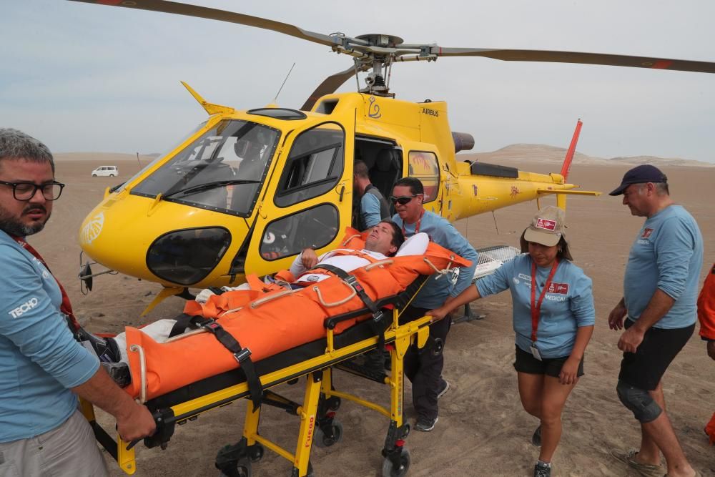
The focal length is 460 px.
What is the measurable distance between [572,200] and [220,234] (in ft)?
75.2

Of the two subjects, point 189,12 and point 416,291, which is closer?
point 416,291

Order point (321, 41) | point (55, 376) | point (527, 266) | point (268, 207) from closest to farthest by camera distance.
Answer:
point (55, 376), point (527, 266), point (268, 207), point (321, 41)

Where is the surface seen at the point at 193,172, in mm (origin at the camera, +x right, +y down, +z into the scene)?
(-1419, -569, 3986)

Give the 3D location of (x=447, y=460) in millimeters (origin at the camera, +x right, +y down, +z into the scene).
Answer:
(650, 1610, 3338)

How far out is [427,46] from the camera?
604 cm

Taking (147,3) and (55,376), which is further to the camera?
(147,3)

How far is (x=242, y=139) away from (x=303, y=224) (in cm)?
96

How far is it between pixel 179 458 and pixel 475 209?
5496 millimetres

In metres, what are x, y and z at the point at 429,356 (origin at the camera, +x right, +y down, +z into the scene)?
(0.56, 0.92, 3.61)

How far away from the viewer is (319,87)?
6930 millimetres

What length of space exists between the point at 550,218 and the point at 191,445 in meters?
3.03

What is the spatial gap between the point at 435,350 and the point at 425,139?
149 inches

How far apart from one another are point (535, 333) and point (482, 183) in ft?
15.8

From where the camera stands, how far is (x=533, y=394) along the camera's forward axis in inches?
120

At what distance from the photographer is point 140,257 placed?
142 inches

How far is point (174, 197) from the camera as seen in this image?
380 centimetres

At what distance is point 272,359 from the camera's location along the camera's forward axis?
2.29 m

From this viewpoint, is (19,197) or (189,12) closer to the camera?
(19,197)

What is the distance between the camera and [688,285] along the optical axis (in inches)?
113

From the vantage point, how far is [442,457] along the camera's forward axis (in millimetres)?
3383

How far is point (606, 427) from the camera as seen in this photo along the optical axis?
12.2 ft

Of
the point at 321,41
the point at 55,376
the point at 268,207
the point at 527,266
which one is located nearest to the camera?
the point at 55,376
